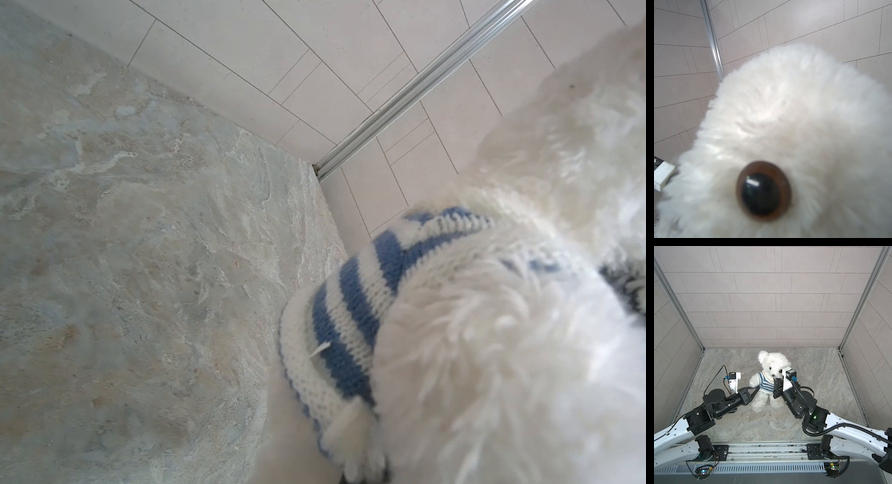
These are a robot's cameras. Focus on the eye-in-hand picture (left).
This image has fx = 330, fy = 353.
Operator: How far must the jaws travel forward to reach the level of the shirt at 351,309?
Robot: 0.8 inches more.
